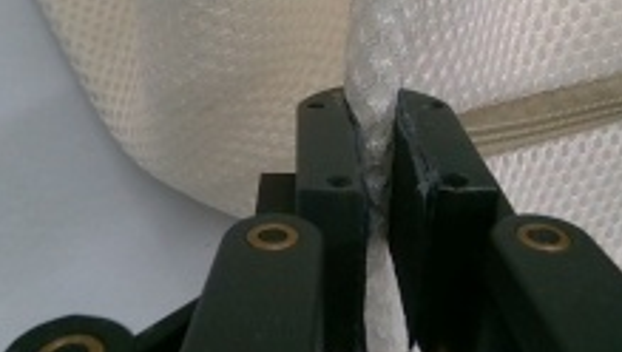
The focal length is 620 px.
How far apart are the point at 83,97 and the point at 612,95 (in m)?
0.159

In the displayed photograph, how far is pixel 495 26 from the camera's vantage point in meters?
0.152

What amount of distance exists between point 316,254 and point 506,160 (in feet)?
0.360

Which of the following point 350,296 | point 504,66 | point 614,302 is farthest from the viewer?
point 504,66

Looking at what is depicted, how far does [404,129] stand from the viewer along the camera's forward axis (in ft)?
0.311

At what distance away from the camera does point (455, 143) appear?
88mm

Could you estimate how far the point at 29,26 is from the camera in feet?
0.644

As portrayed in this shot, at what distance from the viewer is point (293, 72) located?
0.168 m

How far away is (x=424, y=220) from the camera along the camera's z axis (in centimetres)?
8.0

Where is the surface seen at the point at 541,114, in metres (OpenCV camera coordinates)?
(0.063, -0.017, 0.167)

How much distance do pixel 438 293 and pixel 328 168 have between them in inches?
0.86

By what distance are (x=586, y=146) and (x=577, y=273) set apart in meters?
0.120

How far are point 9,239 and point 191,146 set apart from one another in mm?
57

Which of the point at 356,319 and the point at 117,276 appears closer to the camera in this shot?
the point at 356,319

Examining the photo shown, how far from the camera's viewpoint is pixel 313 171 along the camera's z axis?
0.084 meters

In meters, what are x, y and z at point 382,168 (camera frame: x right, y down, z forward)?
(0.012, -0.001, 0.101)

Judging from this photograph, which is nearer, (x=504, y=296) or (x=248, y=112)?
(x=504, y=296)

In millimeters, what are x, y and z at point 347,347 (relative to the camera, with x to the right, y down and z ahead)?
(5, 23, 85)

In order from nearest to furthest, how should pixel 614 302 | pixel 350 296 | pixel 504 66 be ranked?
pixel 614 302 < pixel 350 296 < pixel 504 66

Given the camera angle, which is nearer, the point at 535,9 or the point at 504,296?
the point at 504,296

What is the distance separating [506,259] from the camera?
69 millimetres

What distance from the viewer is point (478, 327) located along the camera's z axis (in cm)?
8.1
